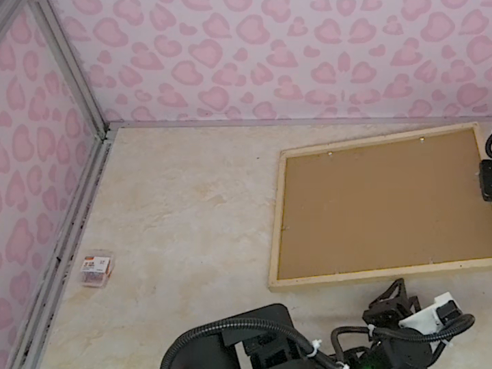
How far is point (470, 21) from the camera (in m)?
1.06
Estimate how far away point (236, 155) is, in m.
1.18
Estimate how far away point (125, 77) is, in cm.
116.1
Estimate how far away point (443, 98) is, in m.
1.22
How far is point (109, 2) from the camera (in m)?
1.02
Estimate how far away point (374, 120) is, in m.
1.25
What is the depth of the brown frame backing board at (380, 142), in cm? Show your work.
Actual span ~ 40.8 cm
Edge pixels: (286, 156), (474, 128)
Span in the image = sqrt((474 - 286)**2 + (156 - 128)**2) = 190 px
Focal length ~ 510 px
Distance = focal length * actual span / span in the image = 510 * 40.8 / 190 = 109.5 cm
